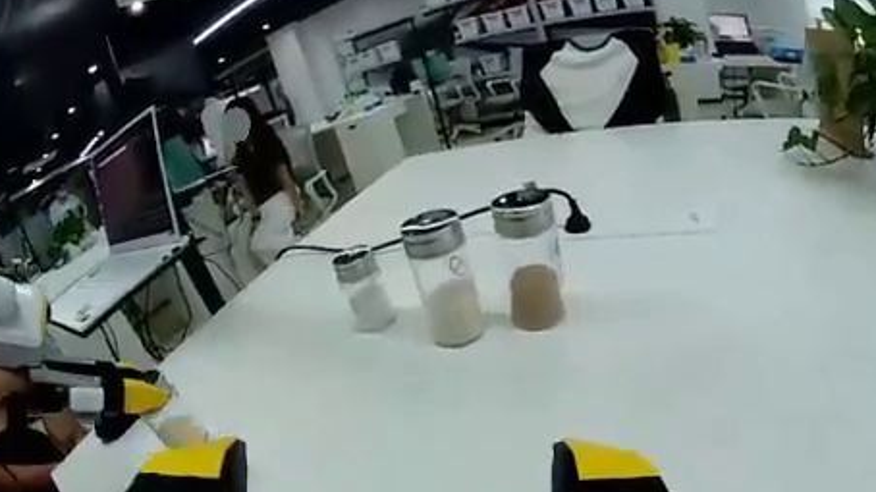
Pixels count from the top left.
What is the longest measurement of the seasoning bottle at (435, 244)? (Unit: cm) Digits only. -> 12.9
